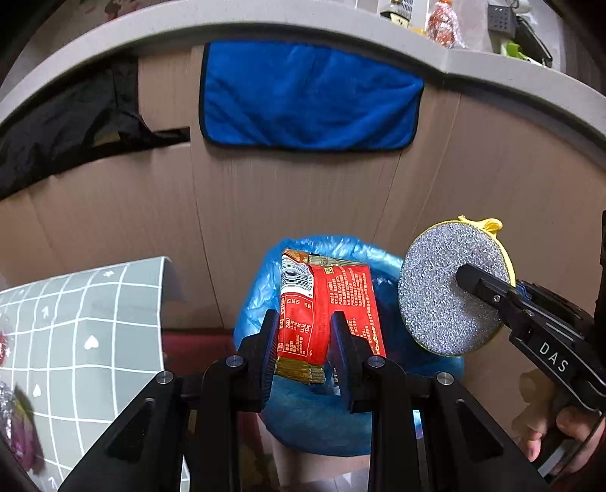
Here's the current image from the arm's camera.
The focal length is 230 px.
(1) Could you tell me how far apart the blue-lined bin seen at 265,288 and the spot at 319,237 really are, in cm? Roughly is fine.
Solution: approximately 10 cm
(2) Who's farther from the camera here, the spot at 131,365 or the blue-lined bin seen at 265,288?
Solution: the blue-lined bin seen at 265,288
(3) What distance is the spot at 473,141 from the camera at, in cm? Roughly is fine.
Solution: approximately 26 cm
